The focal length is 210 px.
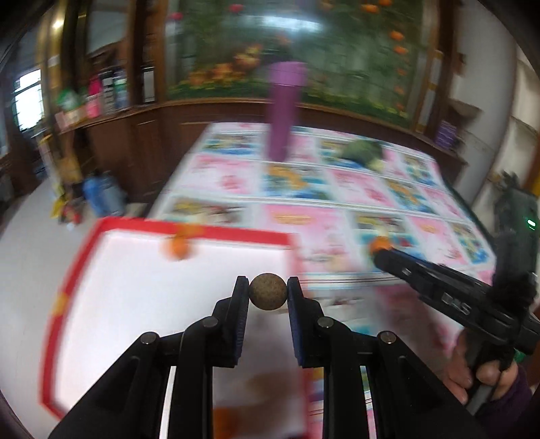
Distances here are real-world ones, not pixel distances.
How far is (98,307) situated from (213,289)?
0.468ft

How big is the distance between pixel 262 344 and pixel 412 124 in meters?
1.708

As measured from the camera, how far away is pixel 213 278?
22.3 cm

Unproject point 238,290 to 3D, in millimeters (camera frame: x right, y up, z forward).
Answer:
(-16, -33, 107)

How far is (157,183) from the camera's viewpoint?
1.432m

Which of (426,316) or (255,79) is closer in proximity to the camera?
(426,316)

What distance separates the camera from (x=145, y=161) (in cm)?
125.8

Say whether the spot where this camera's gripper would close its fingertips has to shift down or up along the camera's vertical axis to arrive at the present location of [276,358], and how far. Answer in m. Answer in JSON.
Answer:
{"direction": "down", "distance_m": 0.088}

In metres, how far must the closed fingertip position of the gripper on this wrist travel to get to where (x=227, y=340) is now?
0.059

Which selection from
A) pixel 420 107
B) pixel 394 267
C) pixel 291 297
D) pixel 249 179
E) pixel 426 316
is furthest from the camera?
pixel 420 107

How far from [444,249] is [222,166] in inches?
19.25

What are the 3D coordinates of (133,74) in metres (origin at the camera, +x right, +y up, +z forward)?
(-0.909, 1.043, 0.888)

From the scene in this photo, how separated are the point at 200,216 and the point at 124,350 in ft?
0.707

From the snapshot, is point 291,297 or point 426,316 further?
point 426,316

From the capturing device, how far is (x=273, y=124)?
1.308 ft

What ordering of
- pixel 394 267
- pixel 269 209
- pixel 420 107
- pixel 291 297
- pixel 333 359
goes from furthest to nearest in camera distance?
pixel 420 107 → pixel 269 209 → pixel 394 267 → pixel 291 297 → pixel 333 359

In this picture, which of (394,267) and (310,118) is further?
(310,118)

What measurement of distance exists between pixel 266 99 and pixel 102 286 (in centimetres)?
128.2

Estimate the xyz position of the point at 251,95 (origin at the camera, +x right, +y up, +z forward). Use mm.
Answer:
(-106, 845, 1129)

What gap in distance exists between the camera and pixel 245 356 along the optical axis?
0.167 m

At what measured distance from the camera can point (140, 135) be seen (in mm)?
1110

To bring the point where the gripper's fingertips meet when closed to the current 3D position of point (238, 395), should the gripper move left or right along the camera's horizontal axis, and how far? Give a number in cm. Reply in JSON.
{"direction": "left", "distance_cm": 2.5}

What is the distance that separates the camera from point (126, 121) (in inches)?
38.30

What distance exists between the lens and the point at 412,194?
43.1 centimetres

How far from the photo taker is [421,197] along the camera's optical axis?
1.405ft

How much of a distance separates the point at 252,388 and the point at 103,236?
0.857ft

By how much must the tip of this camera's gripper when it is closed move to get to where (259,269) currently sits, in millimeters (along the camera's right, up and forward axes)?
(-9, -13, 111)
